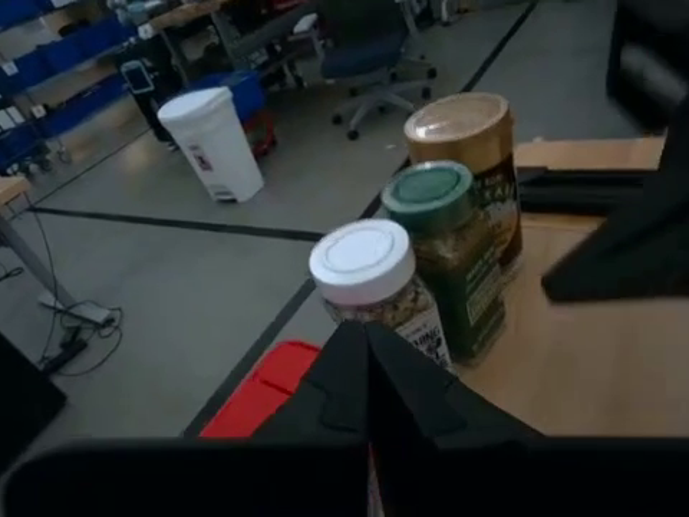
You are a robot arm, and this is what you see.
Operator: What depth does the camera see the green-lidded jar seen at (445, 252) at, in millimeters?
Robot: 222 mm
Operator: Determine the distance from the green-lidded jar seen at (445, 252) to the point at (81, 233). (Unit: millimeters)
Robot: 3429 mm
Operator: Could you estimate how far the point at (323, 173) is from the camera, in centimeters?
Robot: 270.1 cm
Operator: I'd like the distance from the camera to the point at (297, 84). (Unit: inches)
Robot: 159.3 in
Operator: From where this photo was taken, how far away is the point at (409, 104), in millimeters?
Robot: 2925 mm
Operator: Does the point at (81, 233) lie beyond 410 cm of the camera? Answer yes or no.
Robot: no
